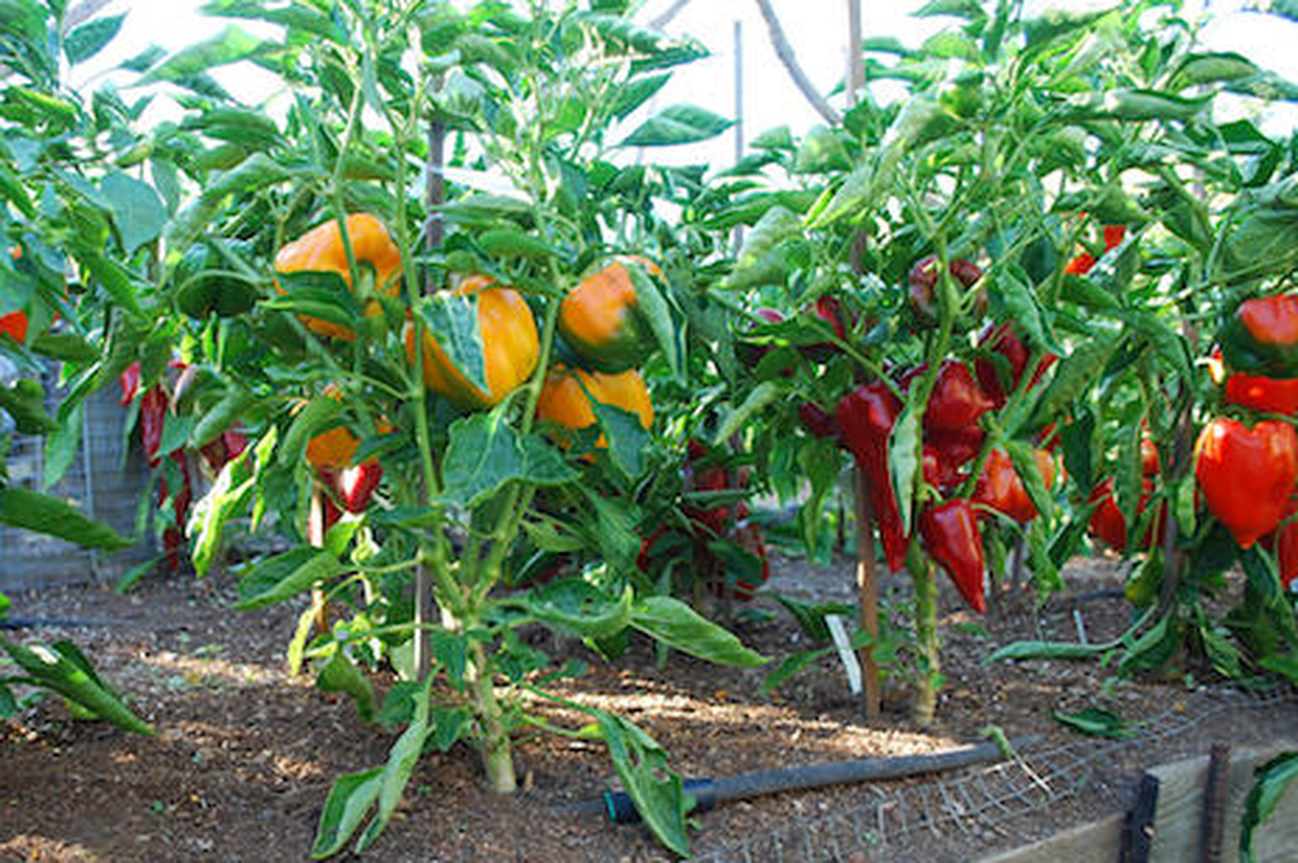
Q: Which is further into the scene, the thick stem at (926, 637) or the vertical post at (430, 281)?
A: the thick stem
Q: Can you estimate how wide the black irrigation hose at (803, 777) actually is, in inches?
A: 0.7 inches
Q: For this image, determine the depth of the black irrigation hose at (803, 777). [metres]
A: 1.232 metres
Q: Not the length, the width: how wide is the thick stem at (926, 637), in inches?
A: 0.6 inches
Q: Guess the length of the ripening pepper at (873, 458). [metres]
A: 0.143 metres
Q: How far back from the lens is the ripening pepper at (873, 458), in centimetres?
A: 125.4 centimetres
